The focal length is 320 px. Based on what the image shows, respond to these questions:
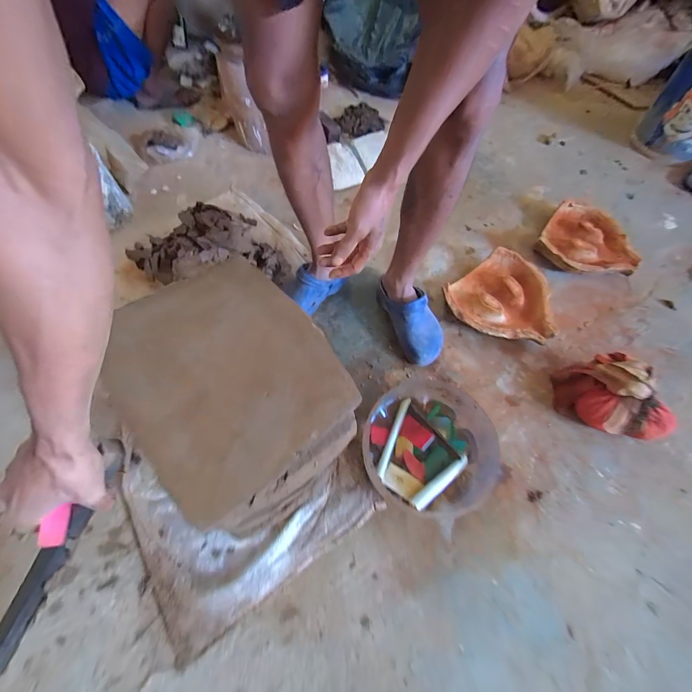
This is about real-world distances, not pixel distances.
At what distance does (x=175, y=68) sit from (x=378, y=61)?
0.876 meters

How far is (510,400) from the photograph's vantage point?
2.385ft

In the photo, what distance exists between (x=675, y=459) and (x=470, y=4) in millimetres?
888

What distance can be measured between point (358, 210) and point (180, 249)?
0.472 m

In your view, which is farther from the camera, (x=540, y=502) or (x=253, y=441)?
(x=540, y=502)

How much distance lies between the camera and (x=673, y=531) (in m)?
0.619

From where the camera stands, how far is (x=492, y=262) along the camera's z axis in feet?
2.888

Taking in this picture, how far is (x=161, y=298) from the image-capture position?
460 millimetres

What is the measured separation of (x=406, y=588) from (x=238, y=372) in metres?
0.499

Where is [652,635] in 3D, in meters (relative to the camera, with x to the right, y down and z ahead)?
(0.522, 0.492, 0.538)

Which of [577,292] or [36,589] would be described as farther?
[577,292]

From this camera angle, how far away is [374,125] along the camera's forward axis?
45.93 inches

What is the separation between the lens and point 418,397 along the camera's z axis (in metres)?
0.704

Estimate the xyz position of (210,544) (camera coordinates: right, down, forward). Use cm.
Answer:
(-25.3, 37.2, 59.1)

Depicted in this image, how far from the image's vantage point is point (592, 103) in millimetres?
1424

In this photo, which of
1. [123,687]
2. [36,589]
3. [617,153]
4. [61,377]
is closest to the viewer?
[61,377]

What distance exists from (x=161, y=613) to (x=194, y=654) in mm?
87

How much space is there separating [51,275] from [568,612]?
0.854m

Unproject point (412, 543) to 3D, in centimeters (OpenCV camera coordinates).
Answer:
(12.7, 37.7, 60.3)

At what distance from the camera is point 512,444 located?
26.62 inches

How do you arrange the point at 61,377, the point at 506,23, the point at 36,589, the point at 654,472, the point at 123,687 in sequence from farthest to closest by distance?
the point at 654,472
the point at 123,687
the point at 36,589
the point at 506,23
the point at 61,377

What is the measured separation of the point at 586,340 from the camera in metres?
0.802
